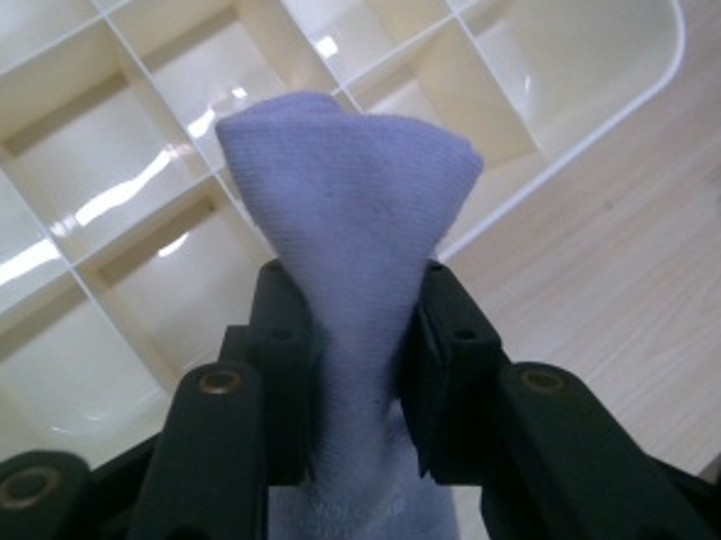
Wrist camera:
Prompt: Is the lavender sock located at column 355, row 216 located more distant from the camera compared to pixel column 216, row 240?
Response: no

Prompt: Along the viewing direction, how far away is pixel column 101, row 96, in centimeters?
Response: 20.7 centimeters

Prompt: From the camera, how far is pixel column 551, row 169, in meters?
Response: 0.185 meters

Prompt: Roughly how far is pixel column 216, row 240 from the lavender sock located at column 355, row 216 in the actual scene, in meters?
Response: 0.152 meters

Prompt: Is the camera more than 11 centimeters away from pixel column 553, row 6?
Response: yes

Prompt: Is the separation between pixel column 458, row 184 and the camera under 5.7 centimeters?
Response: no

